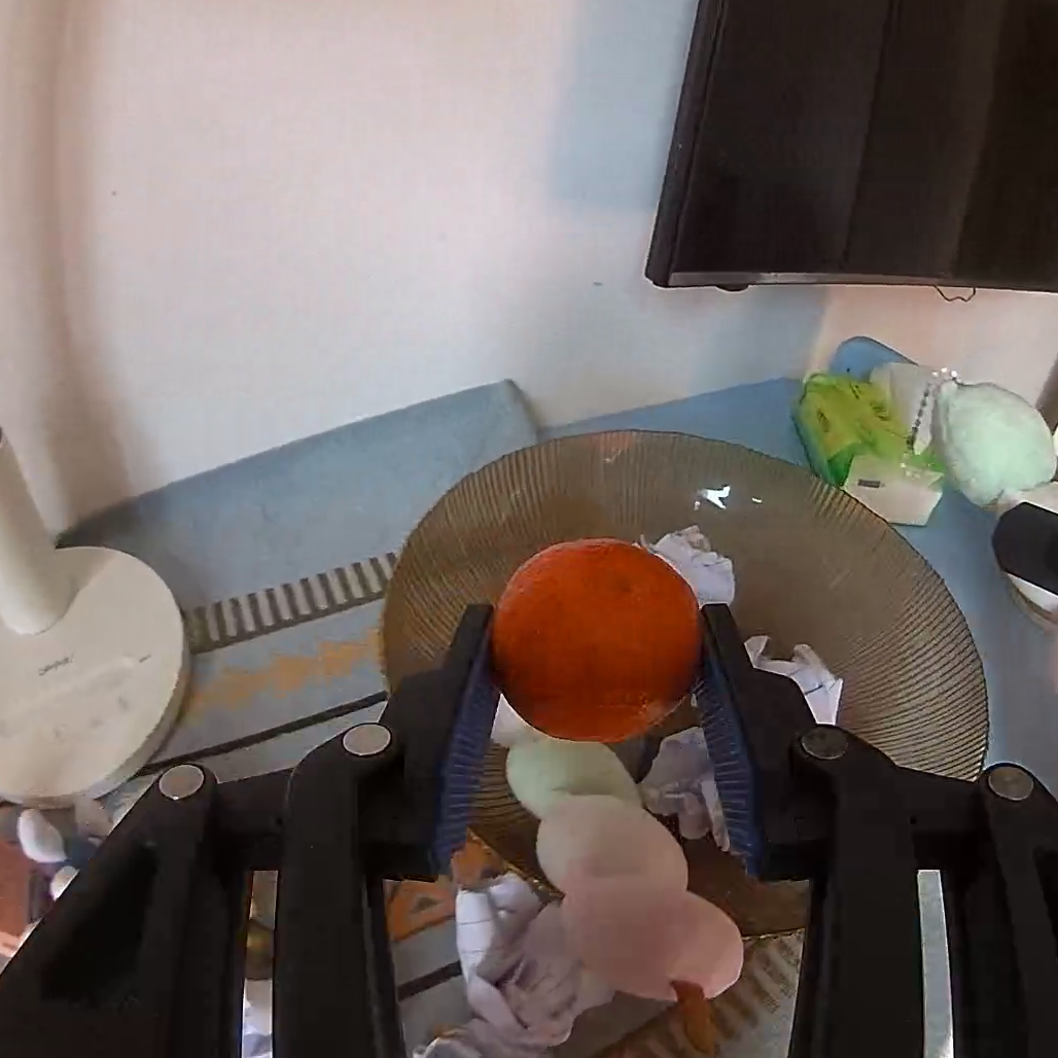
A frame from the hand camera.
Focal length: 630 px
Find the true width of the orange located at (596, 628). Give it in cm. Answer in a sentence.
Edge to edge, the orange located at (596, 628) spans 3.6 centimeters.
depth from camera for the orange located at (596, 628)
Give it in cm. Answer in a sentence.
Relative to the camera, the orange located at (596, 628) sits at a depth of 10.0 centimeters.
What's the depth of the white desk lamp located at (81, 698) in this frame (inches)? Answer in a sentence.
Seen from the camera, the white desk lamp located at (81, 698) lies at a depth of 8.0 inches.
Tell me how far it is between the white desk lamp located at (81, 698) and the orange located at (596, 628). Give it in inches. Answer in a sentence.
The distance separating the white desk lamp located at (81, 698) and the orange located at (596, 628) is roughly 10.6 inches.
